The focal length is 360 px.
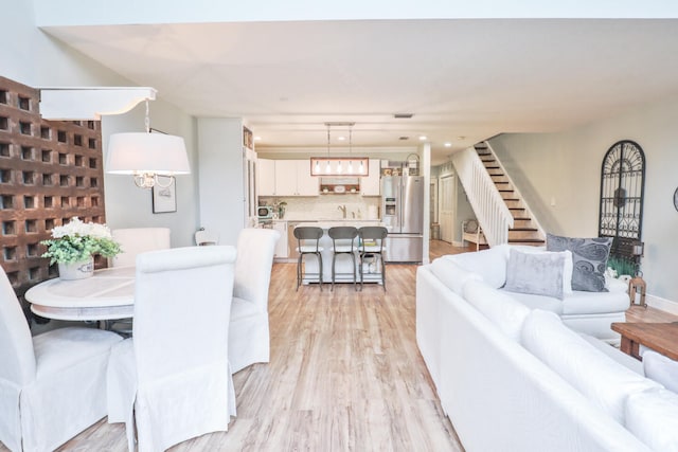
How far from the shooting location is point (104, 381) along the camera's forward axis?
205 cm

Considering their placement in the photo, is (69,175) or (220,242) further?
(220,242)

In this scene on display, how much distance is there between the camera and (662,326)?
7.71 feet

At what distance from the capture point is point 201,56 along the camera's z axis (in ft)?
9.87

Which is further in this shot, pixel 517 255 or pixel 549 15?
pixel 517 255

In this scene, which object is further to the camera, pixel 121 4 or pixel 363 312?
pixel 363 312

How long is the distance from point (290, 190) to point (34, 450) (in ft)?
20.9

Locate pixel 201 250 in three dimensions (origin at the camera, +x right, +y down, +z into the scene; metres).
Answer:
(-0.67, 0.12, 1.77)

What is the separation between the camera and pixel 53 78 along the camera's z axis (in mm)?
2660

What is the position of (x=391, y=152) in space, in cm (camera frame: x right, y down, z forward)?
(119, -166, 819)

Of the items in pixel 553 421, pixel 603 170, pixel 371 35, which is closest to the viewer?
pixel 553 421

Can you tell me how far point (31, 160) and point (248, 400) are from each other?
214 cm

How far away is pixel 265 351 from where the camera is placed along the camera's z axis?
2.85 meters

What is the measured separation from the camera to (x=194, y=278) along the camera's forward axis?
178 cm

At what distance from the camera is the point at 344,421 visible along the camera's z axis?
212cm

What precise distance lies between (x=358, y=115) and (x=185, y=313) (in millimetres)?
3981

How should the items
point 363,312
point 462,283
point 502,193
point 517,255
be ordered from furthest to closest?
point 502,193, point 363,312, point 517,255, point 462,283

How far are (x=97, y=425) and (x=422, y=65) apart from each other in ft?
11.5

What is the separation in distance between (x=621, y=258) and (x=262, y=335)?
469cm

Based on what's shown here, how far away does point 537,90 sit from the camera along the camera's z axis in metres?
3.87

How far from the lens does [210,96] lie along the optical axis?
13.7 ft

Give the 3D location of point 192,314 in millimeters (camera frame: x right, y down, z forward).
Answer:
(-740, 449, 1819)

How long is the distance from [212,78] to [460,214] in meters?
7.93
